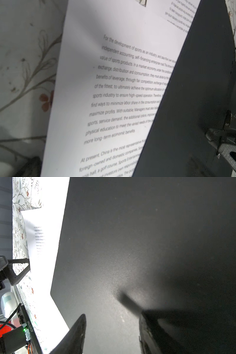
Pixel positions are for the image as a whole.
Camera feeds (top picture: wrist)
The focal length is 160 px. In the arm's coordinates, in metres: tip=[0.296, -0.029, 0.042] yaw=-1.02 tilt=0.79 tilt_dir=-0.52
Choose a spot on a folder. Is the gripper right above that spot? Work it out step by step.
Folder: pixel (194, 102)
Spot straight below the gripper: (82, 144)
Error right in the image ≈ 0.191 m
Error up in the image ≈ -0.010 m (as if seen from straight overhead; perspective puts the point's pixel above the landing spot)
Image right, in the arm's axes = (cos(yaw), sin(yaw)) = (cos(-1.02), sin(-1.02)) = (0.523, -0.852)
Image up, in the arm's axes = (-sin(yaw), cos(yaw)) = (0.852, 0.523)
Move = error right × image right + error up × image up = 0.191 × (0.523, -0.852) + (-0.010) × (0.852, 0.523) = (0.091, -0.168) m
New position = tip + move = (0.296, -0.029) + (0.091, -0.168) = (0.387, -0.197) m
Distance to move = √(0.091² + (-0.168)²) = 0.191 m
Lined up (within 0.02 m)? 0.191 ≥ 0.02, so no
